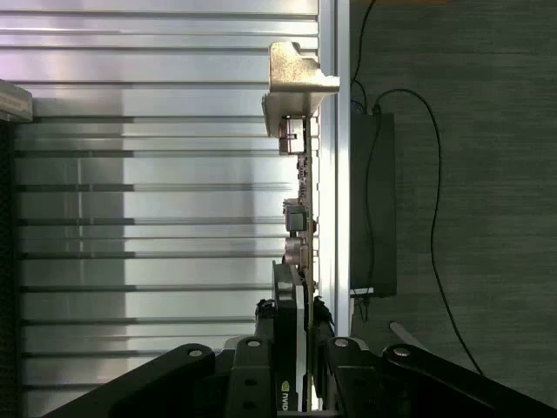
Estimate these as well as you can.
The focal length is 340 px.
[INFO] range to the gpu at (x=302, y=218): 14.6 centimetres
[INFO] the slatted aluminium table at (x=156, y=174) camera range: 38.4 centimetres
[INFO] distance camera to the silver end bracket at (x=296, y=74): 12.1 centimetres
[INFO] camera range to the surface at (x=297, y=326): 13.2 centimetres
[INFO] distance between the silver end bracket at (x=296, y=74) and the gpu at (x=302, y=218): 5.7 centimetres
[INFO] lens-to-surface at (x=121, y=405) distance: 7.8 centimetres
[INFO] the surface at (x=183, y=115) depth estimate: 38.4 centimetres
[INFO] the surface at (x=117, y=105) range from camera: 38.3 centimetres
